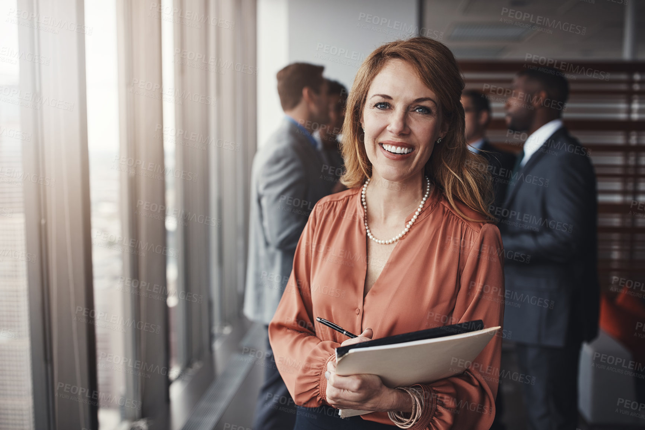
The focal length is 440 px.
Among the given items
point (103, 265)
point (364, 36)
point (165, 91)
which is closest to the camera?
point (103, 265)

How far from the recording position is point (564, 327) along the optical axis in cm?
232

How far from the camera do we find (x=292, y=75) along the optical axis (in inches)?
91.0

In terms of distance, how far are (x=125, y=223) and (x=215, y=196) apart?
1654 mm

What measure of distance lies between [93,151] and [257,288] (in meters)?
1.10

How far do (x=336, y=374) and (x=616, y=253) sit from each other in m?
4.95

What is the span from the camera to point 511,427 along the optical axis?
121 inches

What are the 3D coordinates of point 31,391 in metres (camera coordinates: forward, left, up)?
(1.63, 1.08, -0.65)

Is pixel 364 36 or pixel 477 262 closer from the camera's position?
pixel 477 262

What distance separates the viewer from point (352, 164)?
4.63 feet

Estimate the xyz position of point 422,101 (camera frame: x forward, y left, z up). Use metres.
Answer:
(1.16, -0.27, 0.30)

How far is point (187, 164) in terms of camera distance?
317 cm

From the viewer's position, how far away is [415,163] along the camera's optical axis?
3.96ft

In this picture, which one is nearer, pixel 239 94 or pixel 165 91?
pixel 165 91

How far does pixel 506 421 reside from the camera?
313cm

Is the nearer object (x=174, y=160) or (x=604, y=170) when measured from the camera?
(x=174, y=160)

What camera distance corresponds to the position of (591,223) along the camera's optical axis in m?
2.29

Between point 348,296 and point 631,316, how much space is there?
3.17m

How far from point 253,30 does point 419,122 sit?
4209mm

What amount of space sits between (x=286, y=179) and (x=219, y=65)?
2217 mm

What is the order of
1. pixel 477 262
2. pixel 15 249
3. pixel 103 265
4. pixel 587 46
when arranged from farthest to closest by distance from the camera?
pixel 587 46 → pixel 103 265 → pixel 15 249 → pixel 477 262

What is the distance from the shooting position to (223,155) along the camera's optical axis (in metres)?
4.18

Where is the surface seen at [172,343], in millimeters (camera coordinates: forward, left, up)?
(3305, 1129, -972)
